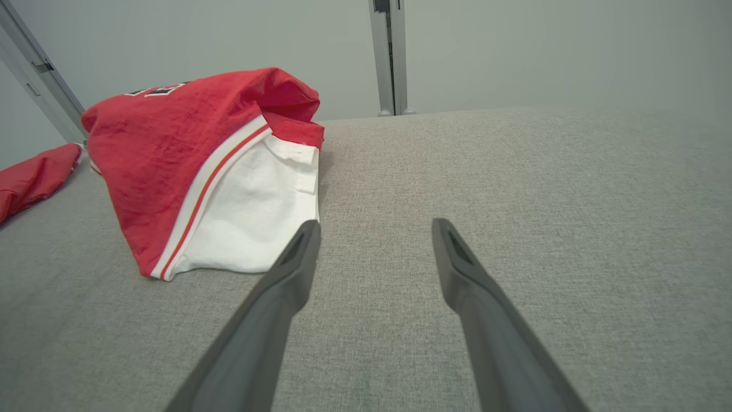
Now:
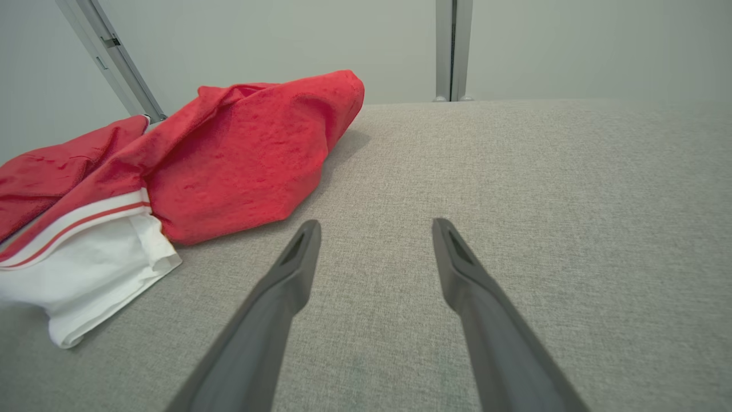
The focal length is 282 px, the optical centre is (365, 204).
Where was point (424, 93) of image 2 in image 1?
[370, 108]
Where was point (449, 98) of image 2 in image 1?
[394, 112]
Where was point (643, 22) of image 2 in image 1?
[556, 36]
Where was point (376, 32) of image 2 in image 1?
[318, 51]
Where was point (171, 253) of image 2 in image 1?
moved
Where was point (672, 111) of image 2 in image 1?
[572, 116]
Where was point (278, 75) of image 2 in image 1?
hidden
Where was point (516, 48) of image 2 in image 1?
[448, 64]
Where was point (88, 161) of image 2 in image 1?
[13, 195]
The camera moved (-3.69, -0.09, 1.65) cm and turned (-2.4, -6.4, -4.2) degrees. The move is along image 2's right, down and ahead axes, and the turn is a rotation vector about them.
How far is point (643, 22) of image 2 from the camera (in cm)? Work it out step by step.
Same point in image 1: (556, 36)
Lens distortion: too large to triangulate
Depth ≈ 52.9 cm
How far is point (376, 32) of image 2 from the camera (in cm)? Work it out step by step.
Same point in image 1: (318, 51)
Lens distortion: small
Corrected for the turn = (318, 51) rotated by (2.4, 6.4, 4.2) degrees = (361, 35)
Disparity in x = 361 - 376 = -15 px
Pixels from centre = 361 - 365 = -4 px
Depth = (focal length · move right - pixels from centre · move ahead) / disparity = (282 · (-3.69) - (-4) · 1.65) / (-15) = (-1040.58 - (-6.6)) / (-15) = -1033.98 / (-15) = 68.9 cm
